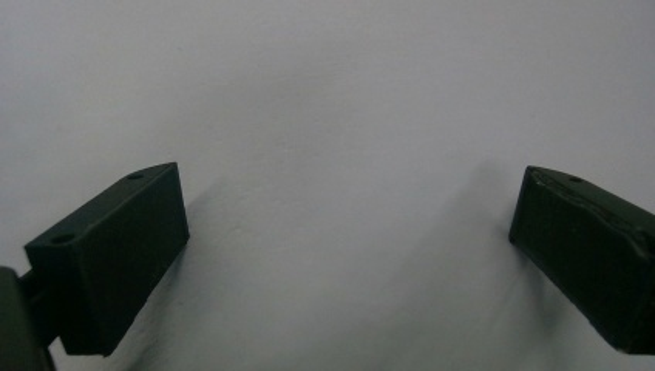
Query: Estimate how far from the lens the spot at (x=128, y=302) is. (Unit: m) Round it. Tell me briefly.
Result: Somewhere near 0.07 m.
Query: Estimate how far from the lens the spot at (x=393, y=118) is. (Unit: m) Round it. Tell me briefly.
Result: Somewhere near 0.12 m.
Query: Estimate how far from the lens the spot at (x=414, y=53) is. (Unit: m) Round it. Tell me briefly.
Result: Somewhere near 0.13 m.
